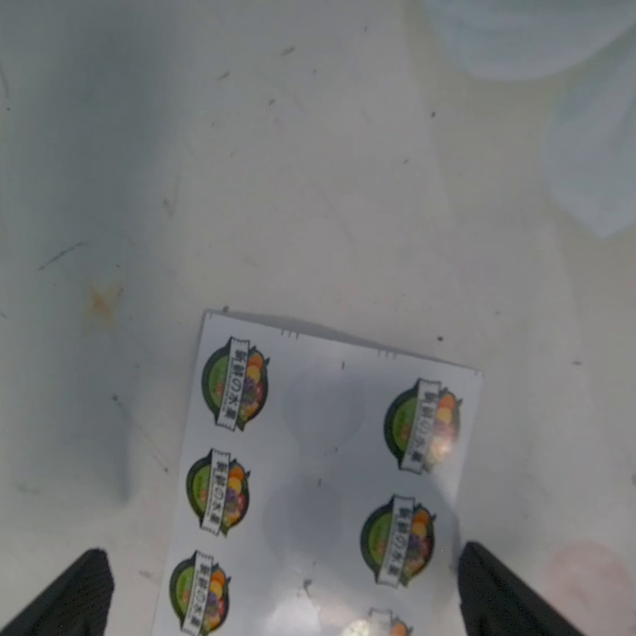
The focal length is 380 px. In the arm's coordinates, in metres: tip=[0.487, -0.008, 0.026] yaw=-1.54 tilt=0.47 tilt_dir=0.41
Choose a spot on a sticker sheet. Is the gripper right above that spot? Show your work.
Sticker sheet: at (318, 463)
Spot straight below the gripper: (284, 535)
Offset right in the image ~ 0.010 m
Offset up in the image ~ 0.020 m
Image right, in the arm's axes = (cos(yaw), sin(yaw)) = (cos(-1.54), sin(-1.54)) = (0.031, -1.000)
Image up, in the arm's axes = (-sin(yaw), cos(yaw)) = (1.000, 0.031)
Move = offset right * image right + offset up * image up = 0.010 * (0.031, -1.000) + 0.020 * (1.000, 0.031) = (0.020, -0.009) m
Goal = tip + move = (0.487, -0.008) + (0.020, -0.009) = (0.507, -0.017) m
Length of the move = sqrt(0.020**2 + (-0.009)**2) = 0.022 m
Lined up (within 0.02 m)? 0.022 >= 0.02, so no
